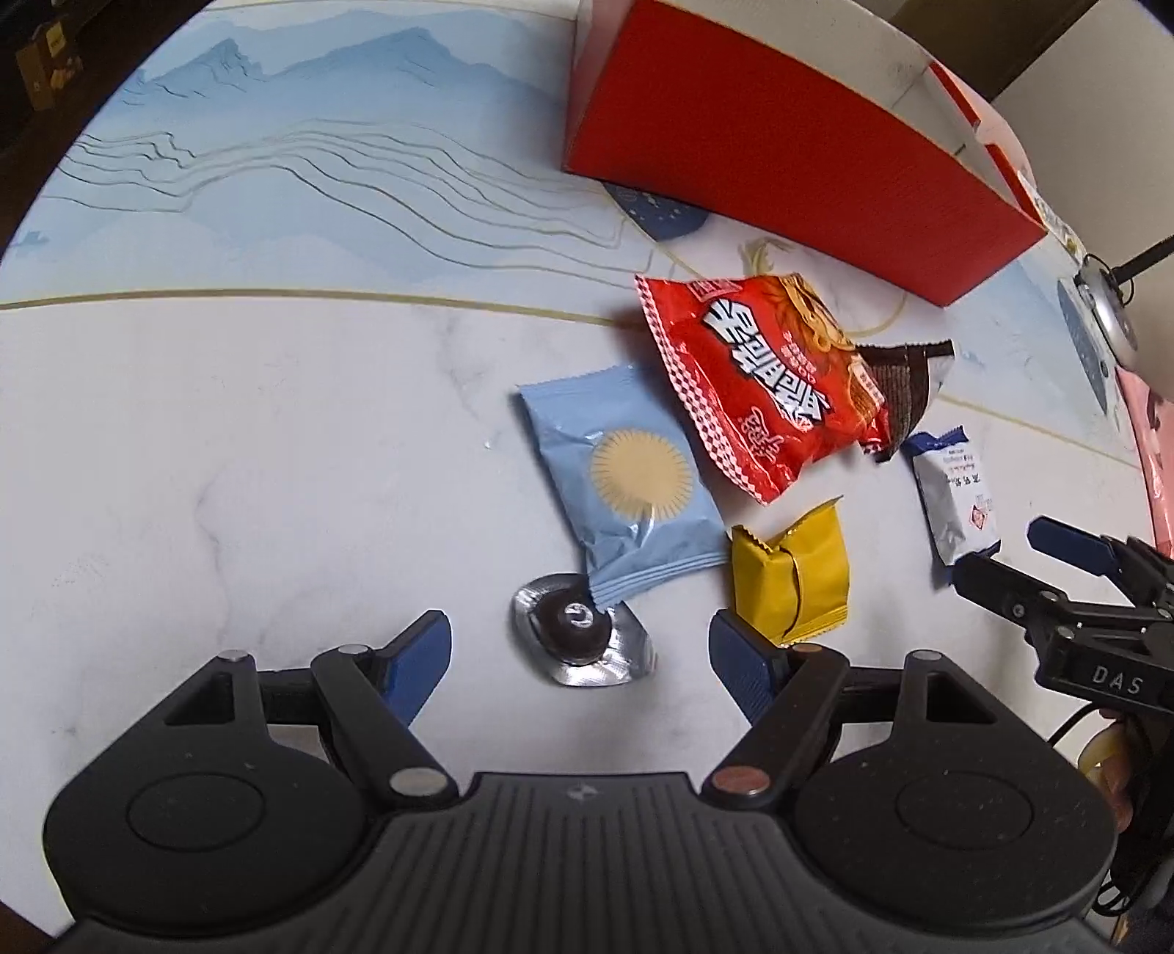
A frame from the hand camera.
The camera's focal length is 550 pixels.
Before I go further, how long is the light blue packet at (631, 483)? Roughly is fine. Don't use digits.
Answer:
Eight centimetres.
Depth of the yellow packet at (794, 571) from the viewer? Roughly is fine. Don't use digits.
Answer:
Nineteen centimetres.
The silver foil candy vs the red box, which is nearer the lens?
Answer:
The silver foil candy.
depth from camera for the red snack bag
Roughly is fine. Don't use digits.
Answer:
Twenty centimetres.
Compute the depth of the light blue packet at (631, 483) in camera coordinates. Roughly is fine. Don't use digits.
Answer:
Eighteen centimetres.
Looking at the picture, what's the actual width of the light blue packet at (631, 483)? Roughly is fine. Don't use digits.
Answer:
Five centimetres.
